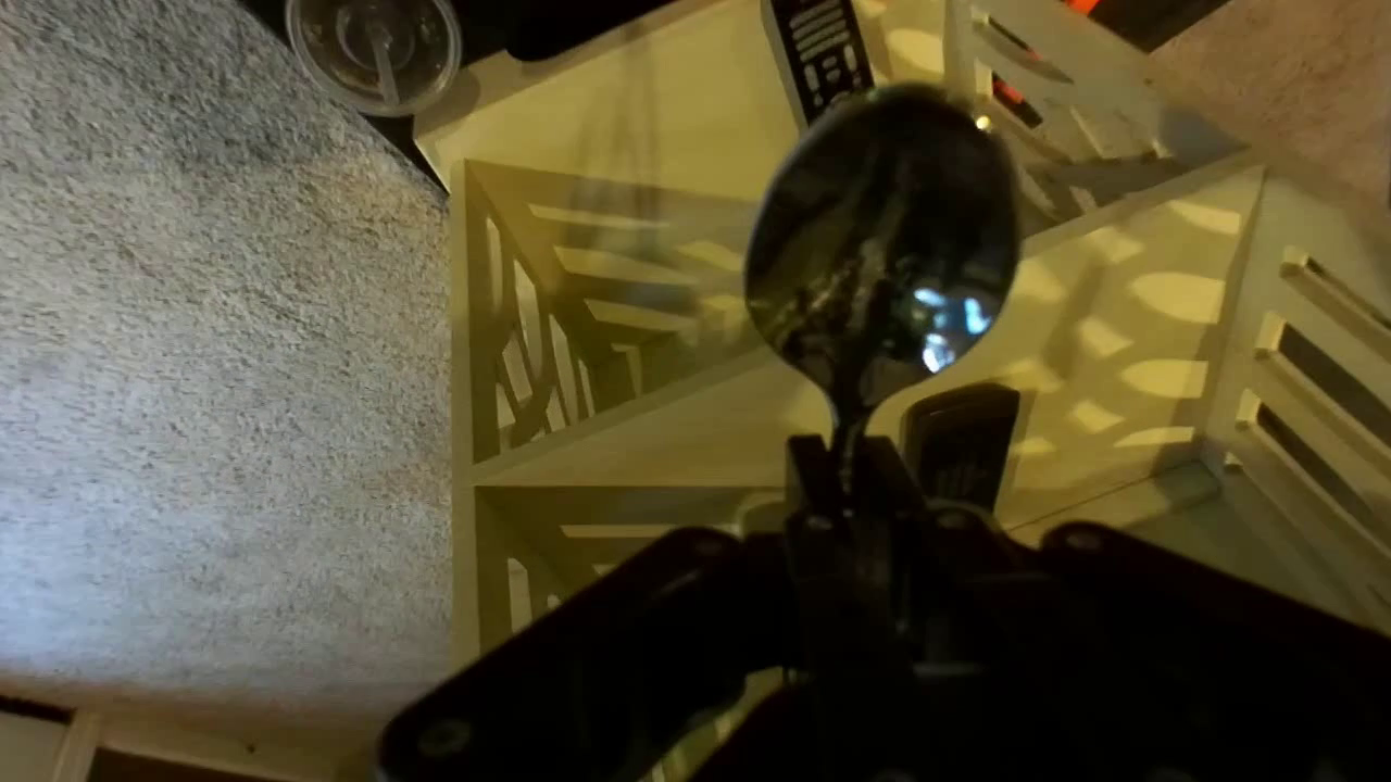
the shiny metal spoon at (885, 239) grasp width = 4.9 centimeters.
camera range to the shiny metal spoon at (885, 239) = 13.0 centimeters.
